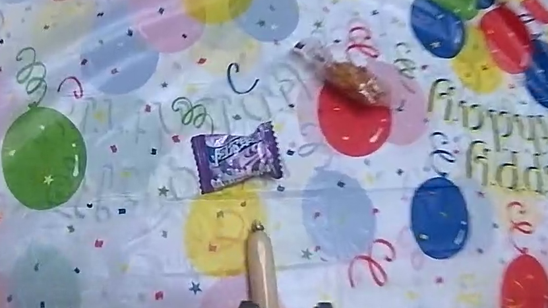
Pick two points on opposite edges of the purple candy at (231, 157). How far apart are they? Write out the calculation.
True size ≈ 4.1 cm
Edges: (196, 165), (277, 148)
Size in pixels = sqrt((277 - 196)^2 + (165 - 148)^2) = 83 px
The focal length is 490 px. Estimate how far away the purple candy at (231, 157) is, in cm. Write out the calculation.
Distance = focal length * true size / size in pixels = 490 * 4.1 / 83 = 24.2 cm
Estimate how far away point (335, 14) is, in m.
0.282
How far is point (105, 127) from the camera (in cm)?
23.4
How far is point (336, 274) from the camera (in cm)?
24.3
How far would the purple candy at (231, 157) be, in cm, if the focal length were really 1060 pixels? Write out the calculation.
Distance = focal length * true size / size in pixels = 1060 * 4.1 / 83 = 52.4 cm
